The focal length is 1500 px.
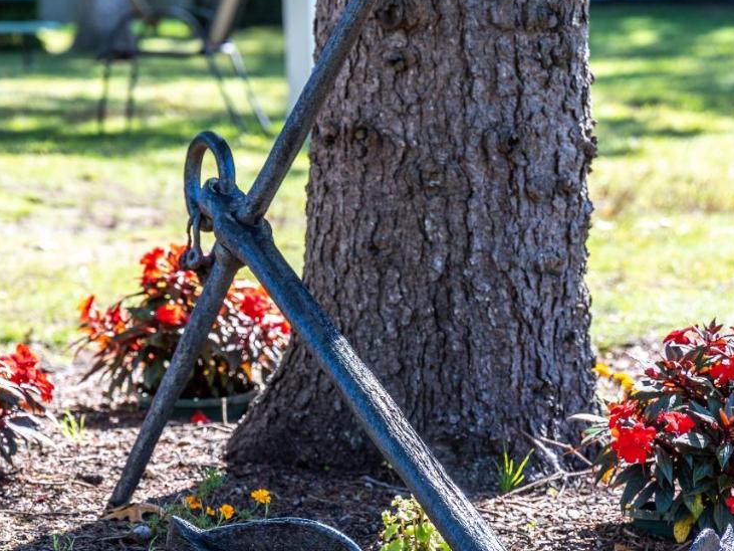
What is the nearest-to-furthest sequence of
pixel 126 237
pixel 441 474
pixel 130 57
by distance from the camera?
pixel 441 474 → pixel 126 237 → pixel 130 57

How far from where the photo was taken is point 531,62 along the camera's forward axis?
3.64 m

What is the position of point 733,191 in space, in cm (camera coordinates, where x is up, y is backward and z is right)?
(45, -824, 199)

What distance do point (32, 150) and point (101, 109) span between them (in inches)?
49.0

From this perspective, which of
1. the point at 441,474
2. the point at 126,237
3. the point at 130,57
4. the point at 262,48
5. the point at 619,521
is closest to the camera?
the point at 441,474

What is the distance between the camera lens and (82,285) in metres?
6.41

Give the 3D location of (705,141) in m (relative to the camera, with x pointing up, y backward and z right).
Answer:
(0.88, -9.97, 2.22)

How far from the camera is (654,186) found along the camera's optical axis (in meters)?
8.42

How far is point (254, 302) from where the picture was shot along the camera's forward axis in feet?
14.6

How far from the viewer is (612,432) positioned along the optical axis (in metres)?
3.33

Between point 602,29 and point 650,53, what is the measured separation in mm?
2850

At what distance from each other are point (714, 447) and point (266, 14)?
18662 mm

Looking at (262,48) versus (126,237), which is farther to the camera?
(262,48)

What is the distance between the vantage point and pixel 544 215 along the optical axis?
146 inches

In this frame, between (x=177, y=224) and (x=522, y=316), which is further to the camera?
(x=177, y=224)

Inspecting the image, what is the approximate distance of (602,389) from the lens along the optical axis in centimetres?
468

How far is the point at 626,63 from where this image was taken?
47.8ft

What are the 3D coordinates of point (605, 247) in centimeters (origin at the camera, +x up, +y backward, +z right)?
(13, -710, 112)

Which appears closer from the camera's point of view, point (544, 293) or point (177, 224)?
point (544, 293)

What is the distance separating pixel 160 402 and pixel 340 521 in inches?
21.5

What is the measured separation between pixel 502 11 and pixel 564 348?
2.79 feet

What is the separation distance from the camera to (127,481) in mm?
3345

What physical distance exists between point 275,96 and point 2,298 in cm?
638
